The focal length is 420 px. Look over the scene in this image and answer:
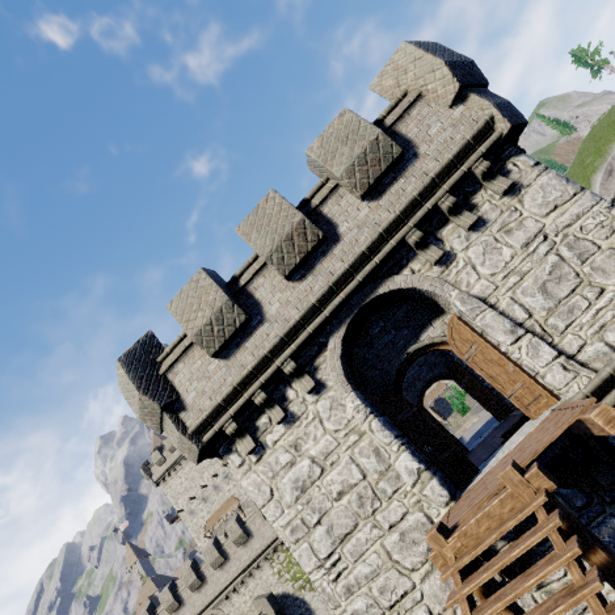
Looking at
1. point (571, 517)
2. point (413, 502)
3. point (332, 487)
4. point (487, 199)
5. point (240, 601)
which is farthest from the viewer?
point (240, 601)

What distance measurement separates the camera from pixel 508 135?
30.8 feet

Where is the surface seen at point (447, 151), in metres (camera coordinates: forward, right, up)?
(9.51, 3.03, 3.39)

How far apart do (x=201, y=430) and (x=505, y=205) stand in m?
8.46

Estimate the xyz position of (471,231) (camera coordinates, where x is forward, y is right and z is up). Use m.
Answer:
(9.39, 3.52, 1.63)

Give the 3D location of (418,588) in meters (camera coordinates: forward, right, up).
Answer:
(7.91, 2.12, -5.39)

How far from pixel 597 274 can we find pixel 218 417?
8.43 meters

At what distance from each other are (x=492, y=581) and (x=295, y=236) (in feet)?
23.8

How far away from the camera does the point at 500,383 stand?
9271mm

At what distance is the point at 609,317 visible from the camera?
321 inches

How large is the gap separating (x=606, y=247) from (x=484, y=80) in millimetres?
4698

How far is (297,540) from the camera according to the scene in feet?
28.9

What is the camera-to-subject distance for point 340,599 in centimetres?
827

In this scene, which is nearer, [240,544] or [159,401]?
[159,401]

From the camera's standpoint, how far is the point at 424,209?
9.41 meters

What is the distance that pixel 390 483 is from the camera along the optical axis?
8.55 meters

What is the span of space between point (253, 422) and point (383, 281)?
4.49m

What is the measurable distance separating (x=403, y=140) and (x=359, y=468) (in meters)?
7.38

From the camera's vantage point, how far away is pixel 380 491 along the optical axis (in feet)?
28.1

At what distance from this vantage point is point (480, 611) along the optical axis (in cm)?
476

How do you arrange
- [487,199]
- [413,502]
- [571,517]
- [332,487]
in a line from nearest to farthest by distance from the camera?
[571,517] → [413,502] → [332,487] → [487,199]

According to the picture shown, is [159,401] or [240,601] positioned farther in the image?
[240,601]

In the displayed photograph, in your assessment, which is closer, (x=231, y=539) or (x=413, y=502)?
(x=413, y=502)
